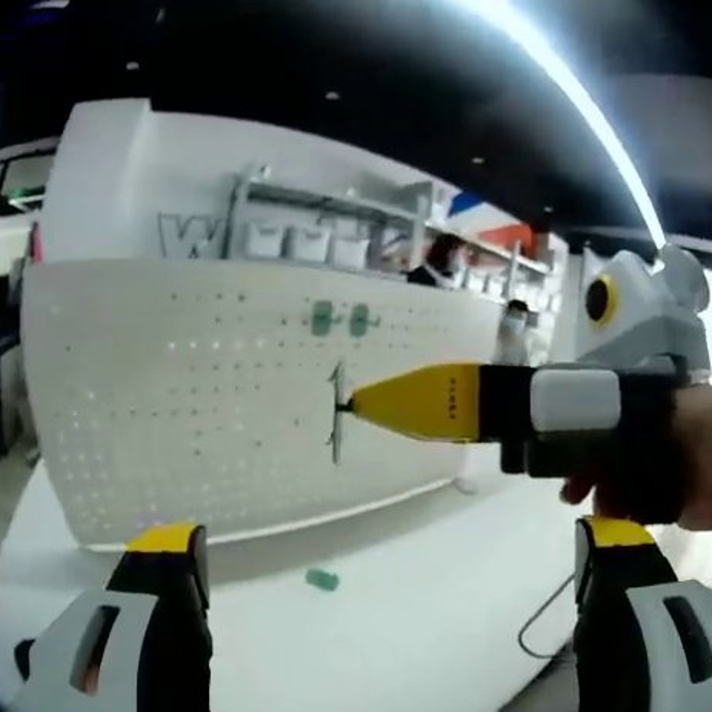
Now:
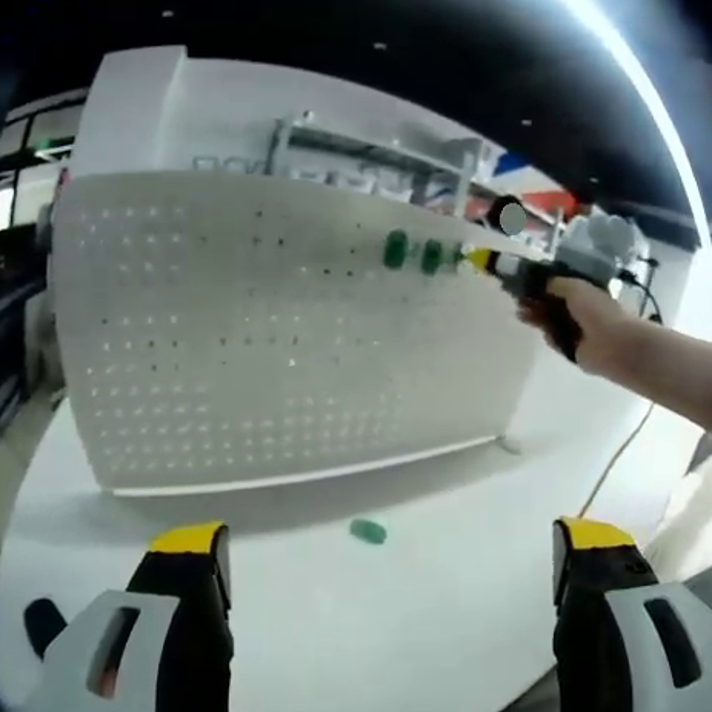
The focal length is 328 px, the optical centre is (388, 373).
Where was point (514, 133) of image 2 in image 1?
[466, 171]
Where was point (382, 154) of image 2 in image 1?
[338, 205]
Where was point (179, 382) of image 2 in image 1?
[141, 447]
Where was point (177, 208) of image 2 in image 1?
[129, 290]
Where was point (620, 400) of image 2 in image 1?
hidden
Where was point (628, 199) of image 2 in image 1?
[583, 223]
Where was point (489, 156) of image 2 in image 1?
[443, 197]
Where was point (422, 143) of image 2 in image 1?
[376, 191]
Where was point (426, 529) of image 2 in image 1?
[383, 574]
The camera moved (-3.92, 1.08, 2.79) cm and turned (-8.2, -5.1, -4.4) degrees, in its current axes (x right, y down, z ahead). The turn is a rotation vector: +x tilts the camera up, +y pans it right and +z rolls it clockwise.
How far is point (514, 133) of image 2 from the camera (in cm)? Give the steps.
Match in image 1: (466, 171)
Lens distortion: too large to triangulate
Depth by eye ≈ 260.1 cm
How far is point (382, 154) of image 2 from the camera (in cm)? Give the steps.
Match in image 1: (338, 205)
Lens distortion: too large to triangulate
Depth by eye ≈ 219.8 cm
